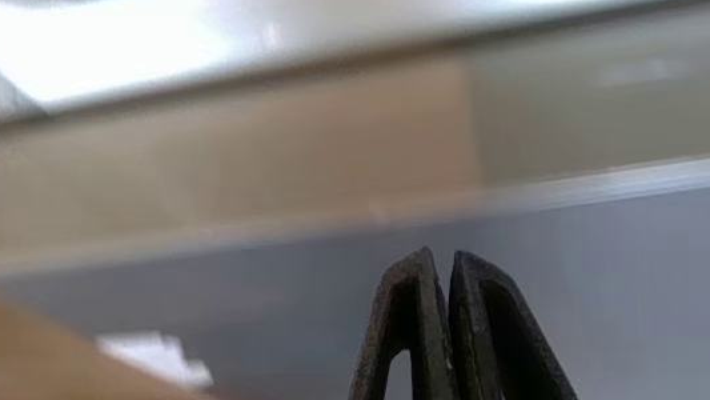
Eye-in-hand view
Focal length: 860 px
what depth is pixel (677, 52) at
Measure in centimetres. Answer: Somewhere near 29.1 cm.
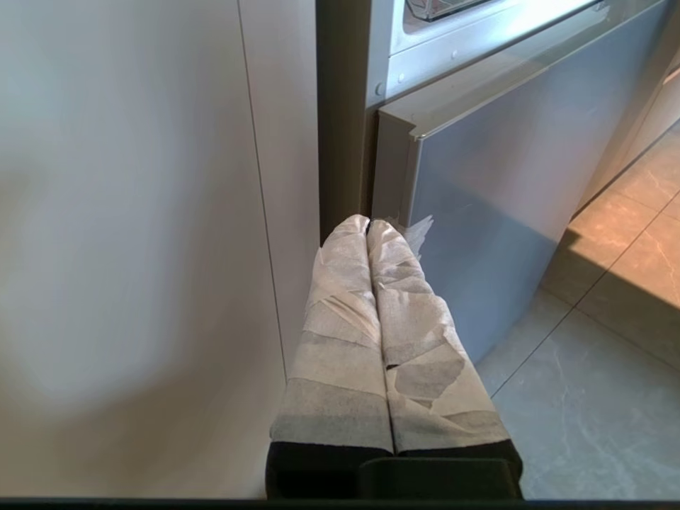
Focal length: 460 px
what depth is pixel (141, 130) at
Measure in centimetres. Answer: Somewhere near 28.0 cm.
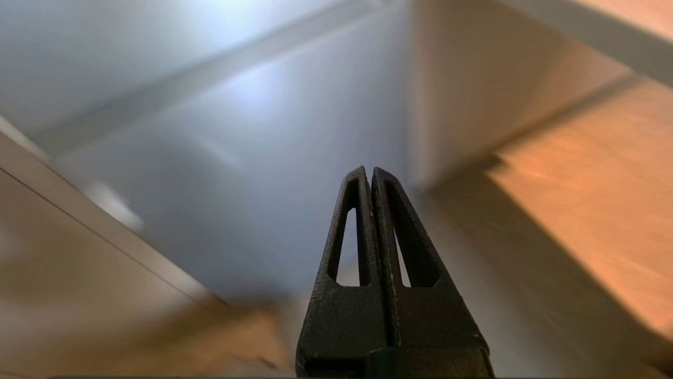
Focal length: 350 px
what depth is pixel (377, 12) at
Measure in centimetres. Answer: Somewhere near 58.1 cm.
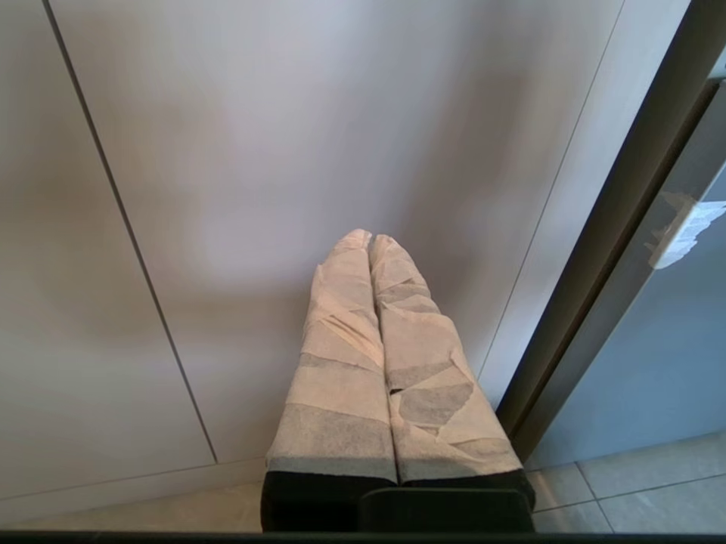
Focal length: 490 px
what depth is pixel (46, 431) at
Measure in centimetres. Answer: Somewhere near 63.1 cm.
